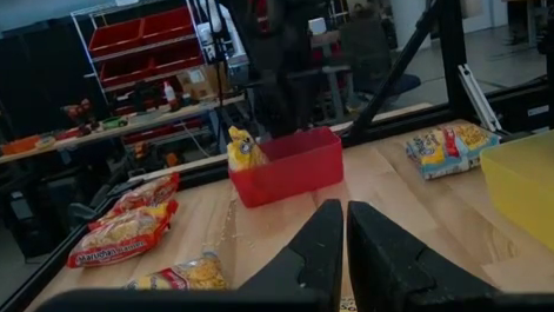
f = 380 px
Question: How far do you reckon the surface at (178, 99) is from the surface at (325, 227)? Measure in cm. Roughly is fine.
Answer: roughly 311 centimeters

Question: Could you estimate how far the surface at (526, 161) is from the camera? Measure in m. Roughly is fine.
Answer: roughly 0.42 meters

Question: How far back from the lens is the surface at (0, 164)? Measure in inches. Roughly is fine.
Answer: roughly 120 inches

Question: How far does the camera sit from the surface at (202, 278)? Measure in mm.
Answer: roughly 399 millimeters

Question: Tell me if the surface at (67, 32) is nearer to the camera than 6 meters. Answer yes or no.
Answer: yes

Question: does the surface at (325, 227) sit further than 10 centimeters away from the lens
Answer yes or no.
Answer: no

